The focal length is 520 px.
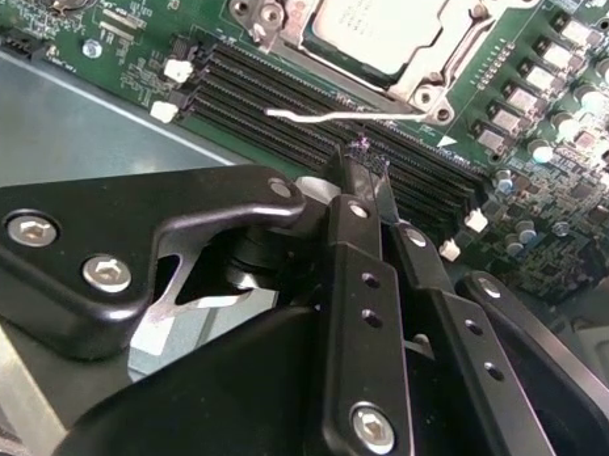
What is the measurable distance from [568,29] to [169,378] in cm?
19.0

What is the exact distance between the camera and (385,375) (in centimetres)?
7.3

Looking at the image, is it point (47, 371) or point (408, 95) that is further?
point (408, 95)

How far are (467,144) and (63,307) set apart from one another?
0.643ft

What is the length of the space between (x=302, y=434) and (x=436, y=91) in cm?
17.2

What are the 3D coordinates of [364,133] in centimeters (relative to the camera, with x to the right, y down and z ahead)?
(2.6, -4.2, 22.8)

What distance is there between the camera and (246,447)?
2.48 inches

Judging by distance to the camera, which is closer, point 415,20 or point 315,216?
point 315,216

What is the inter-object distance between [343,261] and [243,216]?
0.85 inches

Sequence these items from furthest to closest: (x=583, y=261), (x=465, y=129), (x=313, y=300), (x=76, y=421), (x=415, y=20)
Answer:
(x=583, y=261) → (x=465, y=129) → (x=415, y=20) → (x=313, y=300) → (x=76, y=421)

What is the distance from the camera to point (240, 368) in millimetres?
73

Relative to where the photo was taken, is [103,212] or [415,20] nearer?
[103,212]

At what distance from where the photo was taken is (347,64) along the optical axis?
20.9 centimetres

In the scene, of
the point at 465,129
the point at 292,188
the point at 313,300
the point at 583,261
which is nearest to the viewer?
the point at 313,300

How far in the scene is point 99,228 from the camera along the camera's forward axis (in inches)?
3.14

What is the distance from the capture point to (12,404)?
0.071 meters

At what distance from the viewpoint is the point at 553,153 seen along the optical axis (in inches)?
8.84

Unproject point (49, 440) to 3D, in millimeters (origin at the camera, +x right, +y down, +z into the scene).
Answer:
(-31, 26, 65)

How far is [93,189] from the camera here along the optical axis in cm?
8.6

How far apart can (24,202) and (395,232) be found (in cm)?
8.0

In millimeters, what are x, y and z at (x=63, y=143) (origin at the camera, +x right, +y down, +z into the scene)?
(-95, -34, 205)

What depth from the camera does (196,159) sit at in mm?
235

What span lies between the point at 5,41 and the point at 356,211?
18.4 centimetres
